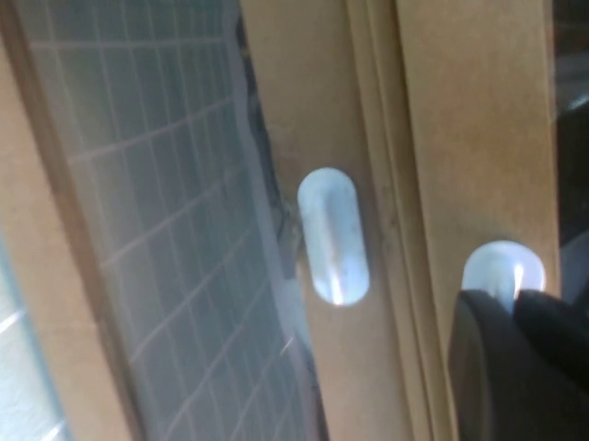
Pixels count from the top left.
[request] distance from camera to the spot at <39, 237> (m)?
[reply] Approx. 0.191 meters
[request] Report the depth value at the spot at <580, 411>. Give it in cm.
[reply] Approx. 6.4 centimeters
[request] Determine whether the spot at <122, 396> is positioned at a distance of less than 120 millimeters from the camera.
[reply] No
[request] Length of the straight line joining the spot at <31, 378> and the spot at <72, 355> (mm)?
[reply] Approx. 19 millimeters
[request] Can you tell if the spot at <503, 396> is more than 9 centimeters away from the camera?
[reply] No
